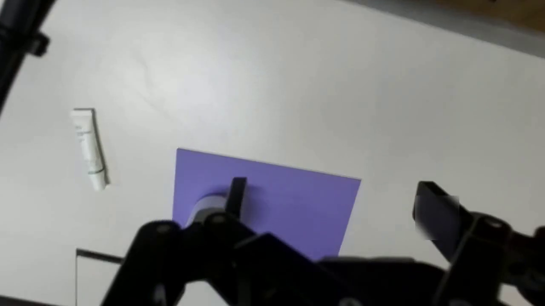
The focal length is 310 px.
- What distance is pixel <147, 218> from the camera at?
- 58.9 centimetres
- Quick sanity check: pixel <61, 264> more than 50 centimetres out from the camera?
- Yes
- Can you measure pixel <61, 264> to pixel <509, 99>?
- 87.5 centimetres
- How far do you reckon pixel <175, 88> is from pixel <147, 218>?
- 26.1 centimetres
- distance from camera to pixel <438, 14>?
- 45.7 centimetres
- What's the z-distance of pixel <509, 99> from the camera?
- 49.5 centimetres
- What is the true 3D distance from pixel <311, 140> to pixel <276, 94>?
- 9.7 centimetres
- From the camera, how far is pixel <175, 88>?
- 49.0 centimetres
